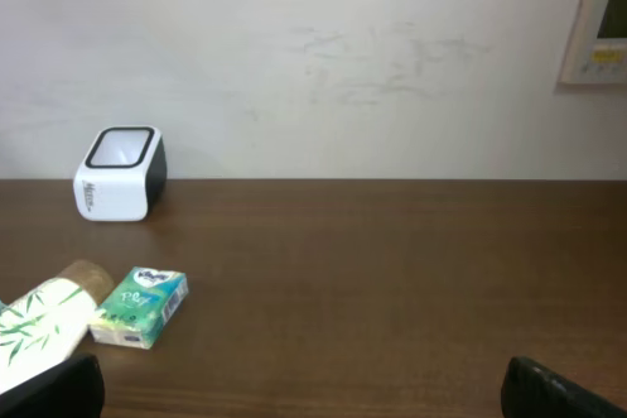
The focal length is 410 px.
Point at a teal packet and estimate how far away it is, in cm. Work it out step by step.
Location: (136, 310)
Opposite edges: (113, 344), (162, 271)
Apparent span = √((162 - 113)² + (344 - 271)²) = 88 px
Actual span ≈ 7.1 cm
Depth = focal length · actual span / apparent span = 410 · 7.1 / 88 = 33.1 cm
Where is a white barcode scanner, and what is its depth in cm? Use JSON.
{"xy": [120, 178], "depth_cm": 49.3}
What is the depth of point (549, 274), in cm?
41.0
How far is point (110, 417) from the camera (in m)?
0.275
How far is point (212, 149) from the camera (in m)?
0.615
